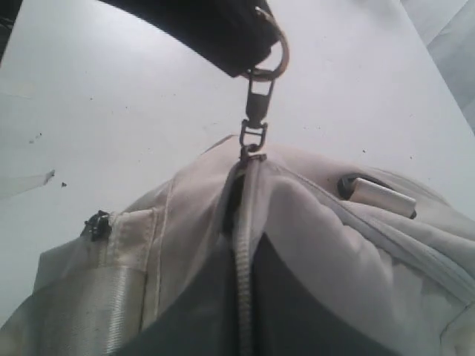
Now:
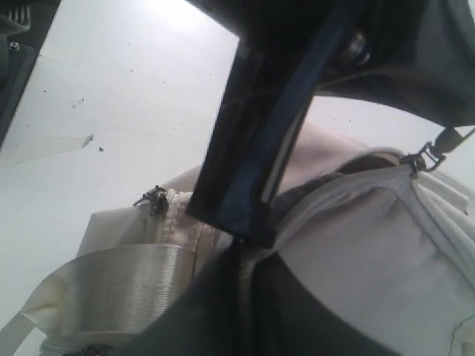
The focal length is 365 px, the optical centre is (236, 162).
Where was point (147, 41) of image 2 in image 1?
[105, 68]
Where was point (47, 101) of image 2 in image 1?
[2, 139]
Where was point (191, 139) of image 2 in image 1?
[160, 163]
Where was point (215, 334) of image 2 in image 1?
on the gripper
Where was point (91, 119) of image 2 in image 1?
[51, 154]
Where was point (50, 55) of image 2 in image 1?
[3, 91]
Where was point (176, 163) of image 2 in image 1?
[145, 189]
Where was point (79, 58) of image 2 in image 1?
[34, 92]
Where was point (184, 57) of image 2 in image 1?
[145, 80]
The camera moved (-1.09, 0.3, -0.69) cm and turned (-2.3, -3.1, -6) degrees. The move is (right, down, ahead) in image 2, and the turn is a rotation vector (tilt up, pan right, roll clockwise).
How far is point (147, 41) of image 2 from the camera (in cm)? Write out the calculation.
Match in image 1: (105, 68)
Lens distortion: small
With the camera's turn undone = (105, 68) rotated by (2.3, 3.1, 6) degrees = (137, 42)
Shift in x = 137 - 147 = -10 px
Pixels from centre = 137 - 236 = -99 px
Depth = (focal length * move right - pixels from centre * move ahead) / shift = (365 * (-1.09) - (-99) * (-0.69)) / (-10) = (-397.85 - 68.31) / (-10) = -466.16 / (-10) = 46.6 cm
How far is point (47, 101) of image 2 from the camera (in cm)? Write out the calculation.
Match in image 1: (2, 139)
Lens distortion: small
With the camera's turn undone = (2, 139) rotated by (2.3, 3.1, 6) degrees = (32, 103)
Shift in x = 32 - 47 = -15 px
Pixels from centre = 32 - 236 = -204 px
Depth = (focal length * move right - pixels from centre * move ahead) / shift = (365 * (-1.09) - (-204) * (-0.69)) / (-15) = (-397.85 - 140.76) / (-15) = -538.61 / (-15) = 35.9 cm
